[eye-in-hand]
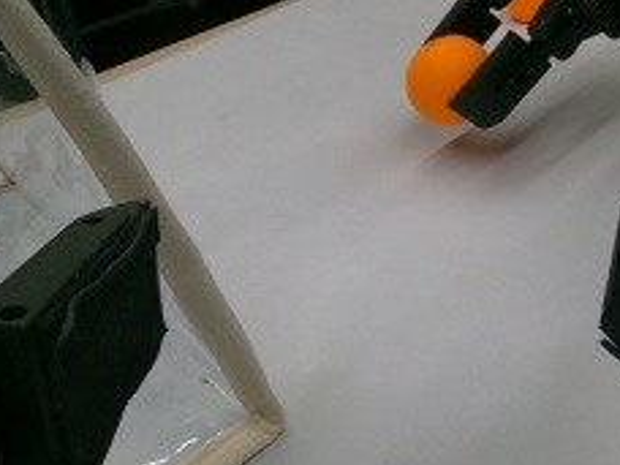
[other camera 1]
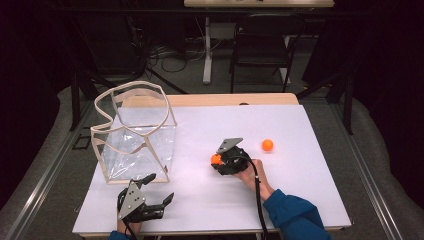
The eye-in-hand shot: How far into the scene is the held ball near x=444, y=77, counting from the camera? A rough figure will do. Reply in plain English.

Its depth is about 25 cm.

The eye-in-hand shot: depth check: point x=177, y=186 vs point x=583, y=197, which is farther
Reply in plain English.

Point x=177, y=186 sits farther back.

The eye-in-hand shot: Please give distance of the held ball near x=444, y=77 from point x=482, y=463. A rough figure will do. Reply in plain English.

Roughly 16 cm in a straight line.

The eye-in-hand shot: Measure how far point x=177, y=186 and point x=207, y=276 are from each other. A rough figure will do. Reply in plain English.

I'd say 17 cm.

